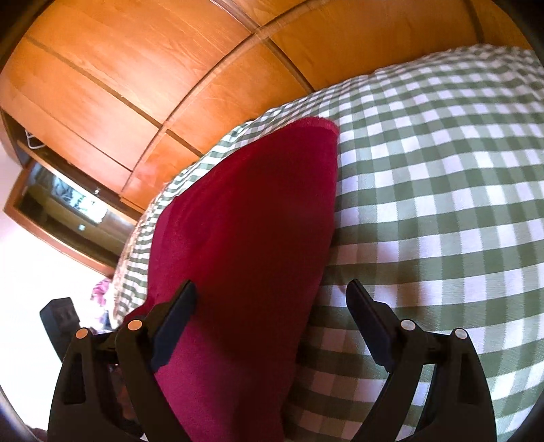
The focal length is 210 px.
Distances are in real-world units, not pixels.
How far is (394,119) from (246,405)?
0.251 meters

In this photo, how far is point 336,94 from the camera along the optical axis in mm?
240

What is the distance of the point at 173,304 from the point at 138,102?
0.589 m

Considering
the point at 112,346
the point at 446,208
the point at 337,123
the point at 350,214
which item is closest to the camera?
the point at 112,346

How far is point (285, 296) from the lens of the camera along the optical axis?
0.119 metres

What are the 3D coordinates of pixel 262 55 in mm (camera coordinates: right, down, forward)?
(-16, -311, 285)

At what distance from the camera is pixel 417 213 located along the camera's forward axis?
112mm

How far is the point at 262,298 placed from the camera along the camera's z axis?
0.386 ft

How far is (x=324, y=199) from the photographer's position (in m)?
0.144

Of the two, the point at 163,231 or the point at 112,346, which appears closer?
the point at 112,346

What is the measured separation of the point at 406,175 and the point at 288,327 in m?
0.131

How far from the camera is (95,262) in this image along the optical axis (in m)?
1.854

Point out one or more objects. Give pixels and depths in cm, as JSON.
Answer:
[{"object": "garment", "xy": [244, 231], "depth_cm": 13.8}]

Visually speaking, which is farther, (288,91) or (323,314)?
(288,91)

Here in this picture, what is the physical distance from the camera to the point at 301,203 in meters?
0.141

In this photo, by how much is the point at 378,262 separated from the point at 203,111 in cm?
49.1

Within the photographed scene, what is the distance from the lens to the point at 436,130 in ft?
0.383

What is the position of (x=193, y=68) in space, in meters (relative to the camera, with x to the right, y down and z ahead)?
(-0.161, -0.333, 0.322)
